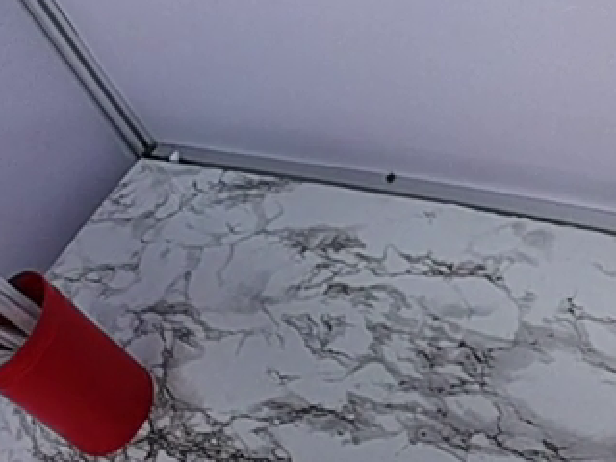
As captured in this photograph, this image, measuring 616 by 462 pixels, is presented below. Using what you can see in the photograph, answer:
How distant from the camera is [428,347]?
518 millimetres

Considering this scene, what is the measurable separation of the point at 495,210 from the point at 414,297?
113mm

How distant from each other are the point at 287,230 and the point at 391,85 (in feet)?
0.62

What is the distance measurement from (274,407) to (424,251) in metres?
0.19

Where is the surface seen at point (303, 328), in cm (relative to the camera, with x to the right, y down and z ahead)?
(-0.4, 8.6, 58.7)

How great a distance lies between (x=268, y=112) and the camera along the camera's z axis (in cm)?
74.2

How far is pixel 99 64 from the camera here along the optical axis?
0.88 m

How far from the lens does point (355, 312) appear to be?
22.56 inches

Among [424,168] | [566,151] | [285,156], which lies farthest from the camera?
[285,156]

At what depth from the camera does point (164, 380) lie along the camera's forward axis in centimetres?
61.7

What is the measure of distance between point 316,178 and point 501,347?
314 millimetres

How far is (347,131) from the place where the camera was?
0.68 meters

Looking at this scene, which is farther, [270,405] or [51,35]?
[51,35]

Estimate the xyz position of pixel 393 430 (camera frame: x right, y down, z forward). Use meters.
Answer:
(0.064, 0.149, 0.481)

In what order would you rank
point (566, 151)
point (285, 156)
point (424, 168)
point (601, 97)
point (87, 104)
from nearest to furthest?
point (601, 97) < point (566, 151) < point (424, 168) < point (285, 156) < point (87, 104)

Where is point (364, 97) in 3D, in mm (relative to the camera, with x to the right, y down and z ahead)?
(53, -128, 625)

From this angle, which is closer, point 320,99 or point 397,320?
point 397,320

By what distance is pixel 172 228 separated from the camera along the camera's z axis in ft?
2.56

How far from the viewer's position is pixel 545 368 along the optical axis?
459mm

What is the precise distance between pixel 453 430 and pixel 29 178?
0.67 m

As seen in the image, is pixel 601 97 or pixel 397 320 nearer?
pixel 601 97

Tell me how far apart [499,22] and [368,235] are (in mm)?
246

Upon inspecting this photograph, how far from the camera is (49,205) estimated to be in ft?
2.93
